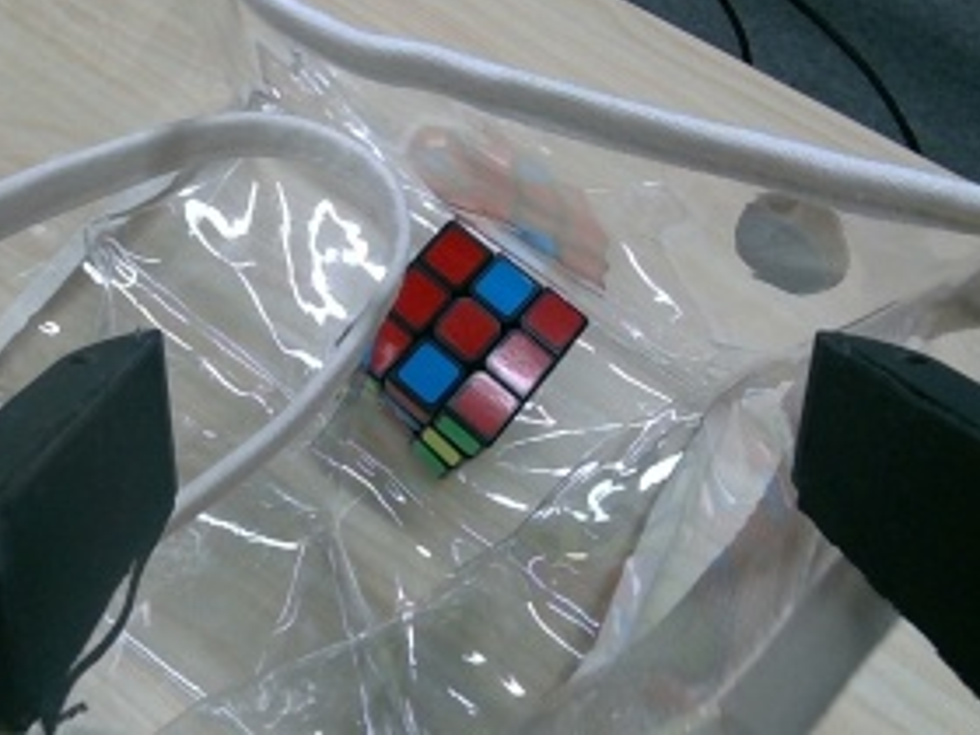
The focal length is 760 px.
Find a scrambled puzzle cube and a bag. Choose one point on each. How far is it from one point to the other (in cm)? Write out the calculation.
Scrambled puzzle cube: at (477, 330), depth ~ 23.8 cm
Bag: at (57, 96), depth ~ 34.0 cm
Difference across the image ~ 20.8 cm
Depth difference = 34.0 - 23.8 = 10.2 cm
Straight-line distance = sqrt(difference across the image**2 + depth difference**2) = sqrt(20.8**2 + 10.2**2) = 23.2 cm
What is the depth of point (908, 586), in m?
0.077
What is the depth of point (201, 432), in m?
0.278
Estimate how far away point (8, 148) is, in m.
0.326
